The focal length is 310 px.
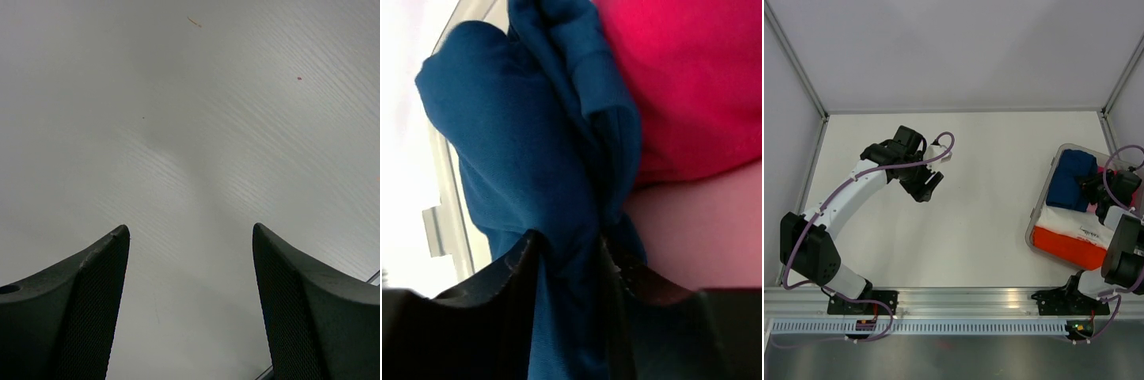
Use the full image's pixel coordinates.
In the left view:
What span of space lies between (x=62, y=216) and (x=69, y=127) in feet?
0.291

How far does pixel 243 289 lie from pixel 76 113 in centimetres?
24.5

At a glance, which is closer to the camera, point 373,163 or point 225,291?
point 373,163

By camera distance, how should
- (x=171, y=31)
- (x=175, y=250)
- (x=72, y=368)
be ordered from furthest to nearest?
(x=175, y=250), (x=171, y=31), (x=72, y=368)

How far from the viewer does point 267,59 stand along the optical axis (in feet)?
0.833

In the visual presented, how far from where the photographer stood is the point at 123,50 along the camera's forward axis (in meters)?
0.250

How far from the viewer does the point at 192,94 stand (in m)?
0.263

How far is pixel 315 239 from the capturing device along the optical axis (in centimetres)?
31.6

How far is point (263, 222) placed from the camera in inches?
12.12

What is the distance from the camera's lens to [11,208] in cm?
29.8

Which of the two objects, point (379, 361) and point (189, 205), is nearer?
point (379, 361)

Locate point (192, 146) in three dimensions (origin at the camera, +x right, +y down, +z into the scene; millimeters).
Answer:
(2, -39, 279)

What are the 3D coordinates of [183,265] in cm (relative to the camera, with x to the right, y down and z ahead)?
(-0.7, 7.9, 32.4)

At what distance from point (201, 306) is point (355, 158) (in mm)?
221

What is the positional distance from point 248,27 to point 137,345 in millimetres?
352

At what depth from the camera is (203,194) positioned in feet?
0.972

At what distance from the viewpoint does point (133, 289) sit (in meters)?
0.334
